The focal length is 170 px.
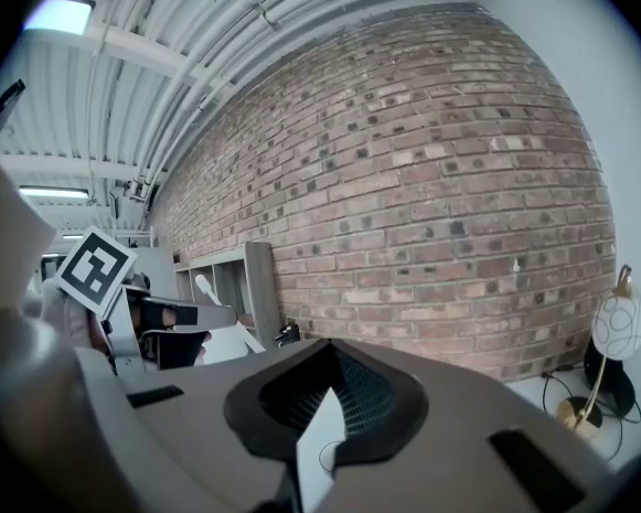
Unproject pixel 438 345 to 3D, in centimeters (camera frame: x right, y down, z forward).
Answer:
(35.4, 27.0, 40.1)

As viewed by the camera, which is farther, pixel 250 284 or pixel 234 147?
pixel 234 147

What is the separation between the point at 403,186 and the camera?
44.4 cm

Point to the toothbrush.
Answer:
(204, 289)

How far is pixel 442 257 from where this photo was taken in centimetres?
39.9

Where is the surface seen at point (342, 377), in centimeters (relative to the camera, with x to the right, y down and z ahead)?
(1.3, 7.3, 8.7)

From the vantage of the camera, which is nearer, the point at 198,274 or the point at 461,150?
the point at 461,150

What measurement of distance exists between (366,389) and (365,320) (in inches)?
19.21

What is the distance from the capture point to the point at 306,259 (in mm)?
618

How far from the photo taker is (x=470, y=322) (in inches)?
14.05

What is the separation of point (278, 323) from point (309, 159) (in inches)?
26.64

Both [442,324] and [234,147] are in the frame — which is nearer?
[442,324]

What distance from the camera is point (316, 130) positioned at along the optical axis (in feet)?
1.893

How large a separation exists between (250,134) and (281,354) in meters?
1.063

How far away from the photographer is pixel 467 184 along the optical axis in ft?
1.154

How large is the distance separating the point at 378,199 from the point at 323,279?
32.4 cm

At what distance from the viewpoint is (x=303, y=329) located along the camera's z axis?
2.097ft

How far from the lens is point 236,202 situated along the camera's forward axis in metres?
0.826
